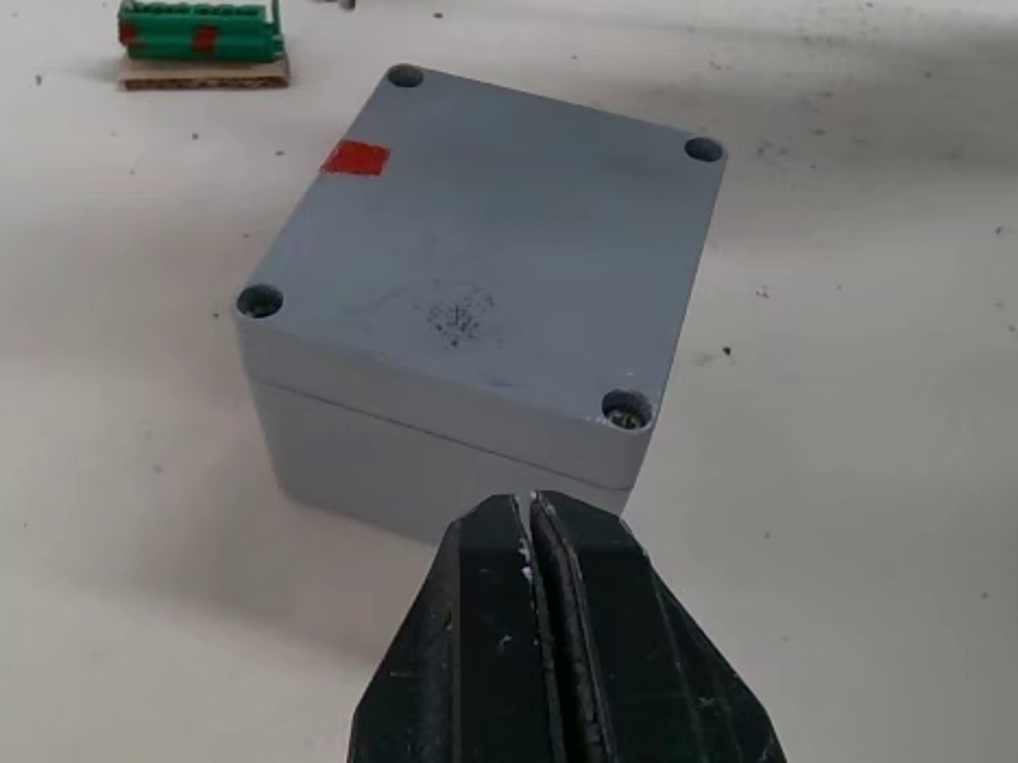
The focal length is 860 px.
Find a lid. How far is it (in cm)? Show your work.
Location: (485, 267)
Opposite edges: (302, 203), (681, 320)
Size in the image = √((681 - 302)² + (320 - 203)²) = 397 px
Actual size ≈ 6.9 cm
Depth = focal length · actual size / size in the image = 860 · 6.9 / 397 = 14.9 cm
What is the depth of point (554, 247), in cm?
14.8
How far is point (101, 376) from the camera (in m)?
0.201
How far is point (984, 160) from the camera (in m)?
0.260
